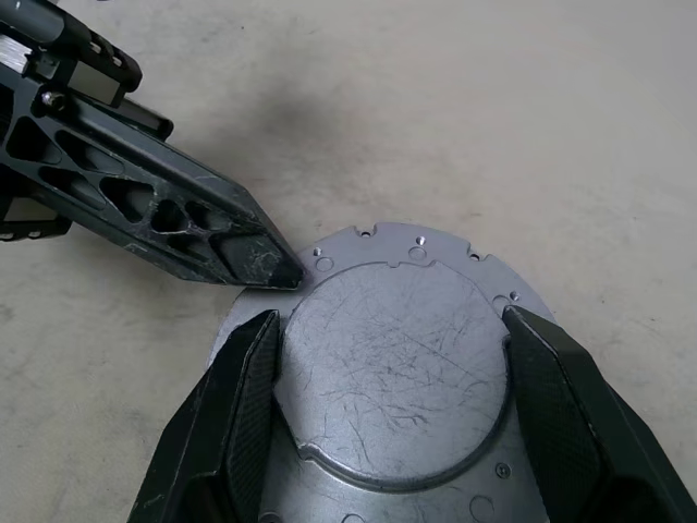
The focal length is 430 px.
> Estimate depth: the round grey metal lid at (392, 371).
About 3.7 in.
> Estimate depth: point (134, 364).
About 4.8 in.
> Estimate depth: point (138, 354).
About 4.8 in.
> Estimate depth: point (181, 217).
About 4.1 in.
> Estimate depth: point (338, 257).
About 4.5 in.
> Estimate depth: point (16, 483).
About 4.1 in.
